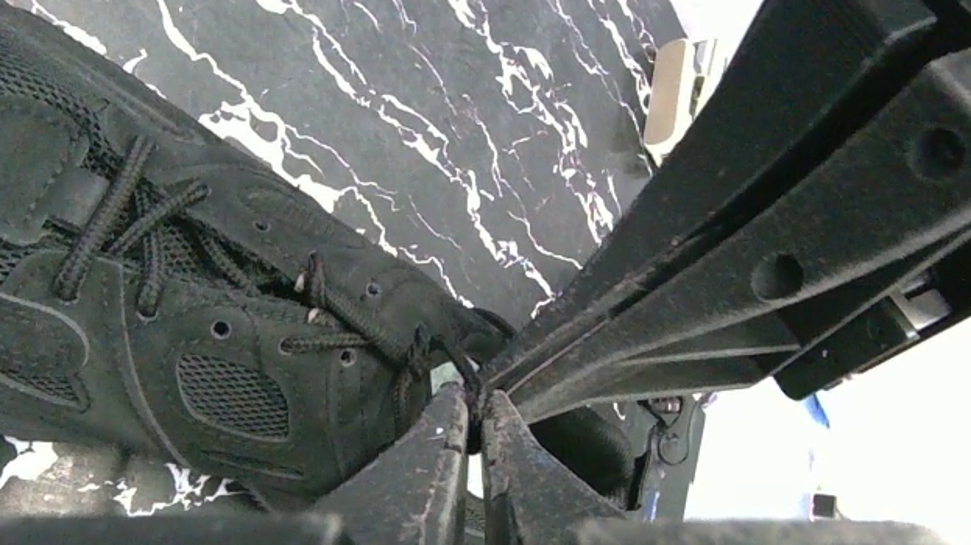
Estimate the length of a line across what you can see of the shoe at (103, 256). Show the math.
Physical span ≈ 8.8 cm
Opposite edges: (9, 433), (181, 112)
Span in the image = √((181 - 9)² + (433 - 112)²) = 364 px
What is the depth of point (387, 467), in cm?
9.6
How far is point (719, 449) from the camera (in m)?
0.60
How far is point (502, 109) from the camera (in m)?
0.38
